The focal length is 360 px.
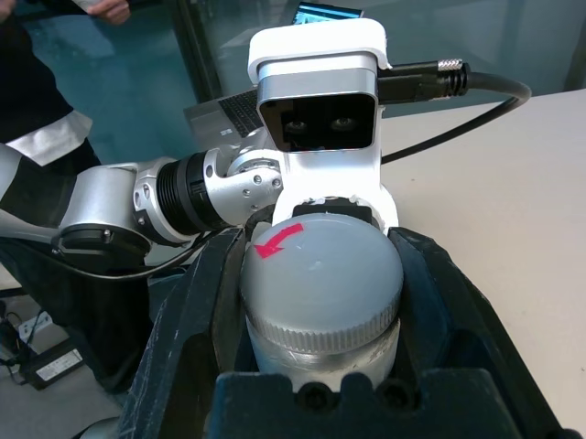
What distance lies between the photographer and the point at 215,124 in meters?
0.656

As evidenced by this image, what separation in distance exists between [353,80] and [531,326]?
0.934ft

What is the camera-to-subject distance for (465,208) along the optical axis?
0.436 metres

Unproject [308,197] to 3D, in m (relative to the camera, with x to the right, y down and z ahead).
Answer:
(0.011, -0.012, 0.194)

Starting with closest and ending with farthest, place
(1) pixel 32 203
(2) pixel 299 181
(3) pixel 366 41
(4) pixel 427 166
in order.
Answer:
(3) pixel 366 41 → (2) pixel 299 181 → (1) pixel 32 203 → (4) pixel 427 166

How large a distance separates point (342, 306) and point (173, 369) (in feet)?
0.170

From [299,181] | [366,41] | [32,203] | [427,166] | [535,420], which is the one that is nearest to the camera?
[535,420]

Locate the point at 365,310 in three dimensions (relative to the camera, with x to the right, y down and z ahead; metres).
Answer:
(0.022, 0.026, 0.104)

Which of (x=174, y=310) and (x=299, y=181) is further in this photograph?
(x=299, y=181)

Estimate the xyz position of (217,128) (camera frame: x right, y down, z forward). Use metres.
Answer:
(-0.126, -0.163, 0.644)

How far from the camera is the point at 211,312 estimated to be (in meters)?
0.083

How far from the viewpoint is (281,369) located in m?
0.113

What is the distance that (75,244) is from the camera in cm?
26.5

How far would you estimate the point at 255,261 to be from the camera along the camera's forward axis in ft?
0.397

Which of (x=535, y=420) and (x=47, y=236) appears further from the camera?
(x=47, y=236)

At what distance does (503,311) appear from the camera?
31.7 centimetres

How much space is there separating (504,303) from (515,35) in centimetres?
101.2

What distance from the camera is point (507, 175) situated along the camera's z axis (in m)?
0.474

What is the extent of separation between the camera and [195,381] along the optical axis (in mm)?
77

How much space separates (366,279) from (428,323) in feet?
0.076

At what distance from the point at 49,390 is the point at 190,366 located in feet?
4.143

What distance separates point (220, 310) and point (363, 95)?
0.095 m

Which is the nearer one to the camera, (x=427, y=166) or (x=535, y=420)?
(x=535, y=420)
